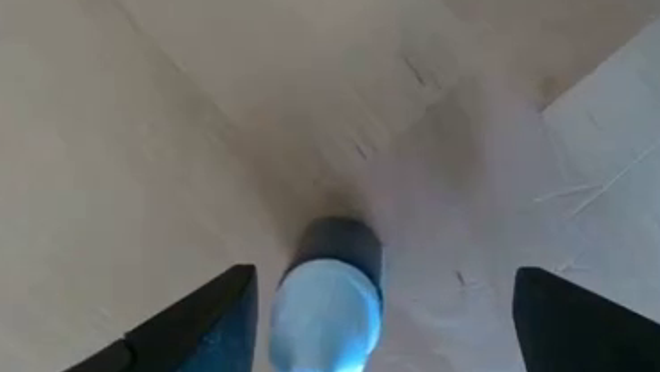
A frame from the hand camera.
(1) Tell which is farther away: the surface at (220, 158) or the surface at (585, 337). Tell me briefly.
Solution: The surface at (220, 158) is farther.
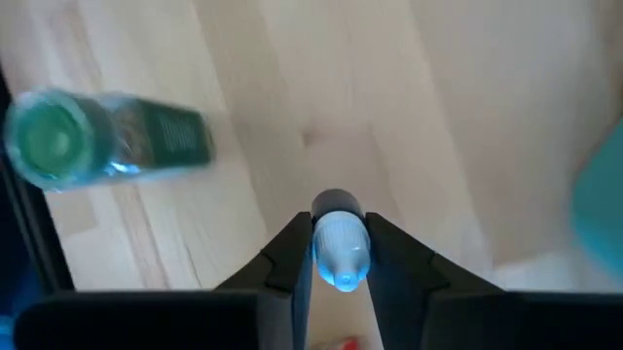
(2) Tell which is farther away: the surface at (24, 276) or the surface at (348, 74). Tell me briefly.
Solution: The surface at (24, 276) is farther.
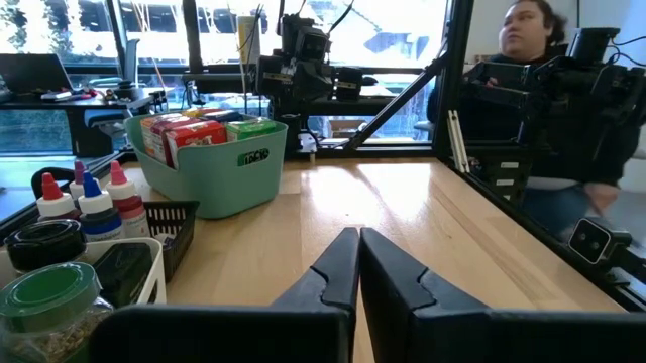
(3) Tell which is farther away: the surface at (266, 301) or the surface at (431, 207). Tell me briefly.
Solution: The surface at (431, 207) is farther.
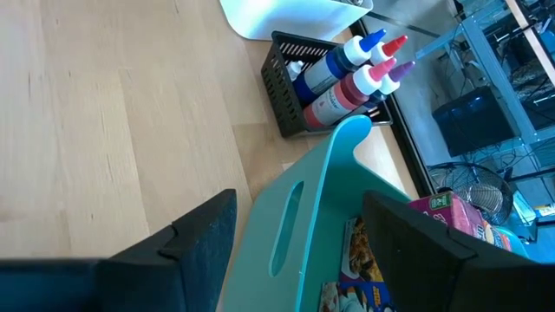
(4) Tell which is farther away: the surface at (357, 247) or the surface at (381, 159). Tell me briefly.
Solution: The surface at (381, 159) is farther.
